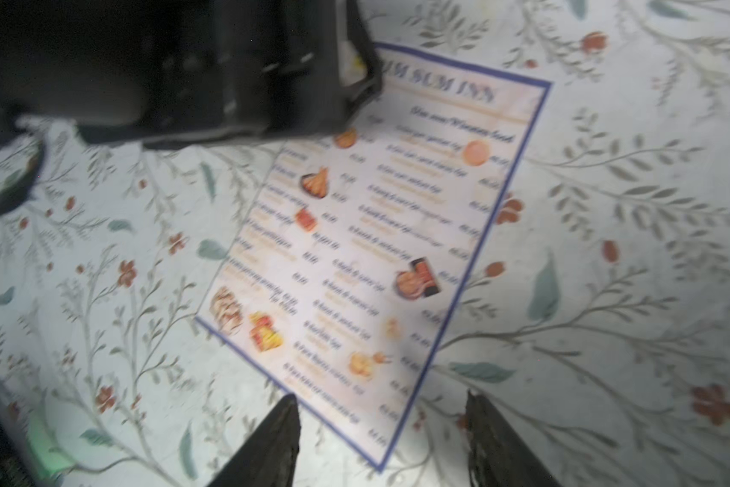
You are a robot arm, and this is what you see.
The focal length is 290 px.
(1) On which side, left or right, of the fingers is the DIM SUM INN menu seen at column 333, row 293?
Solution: left
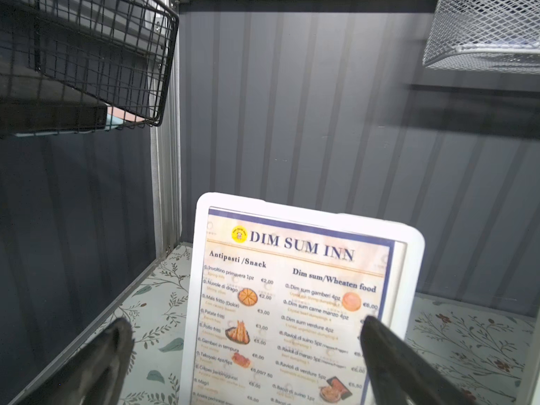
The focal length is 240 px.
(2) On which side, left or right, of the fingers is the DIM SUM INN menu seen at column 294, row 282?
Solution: right
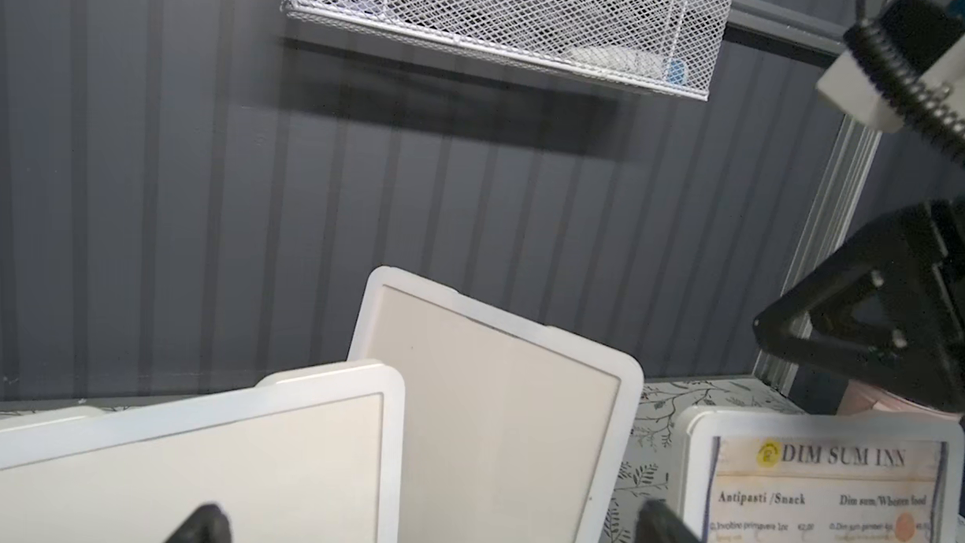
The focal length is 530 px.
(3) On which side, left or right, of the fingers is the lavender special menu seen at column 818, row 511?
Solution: right
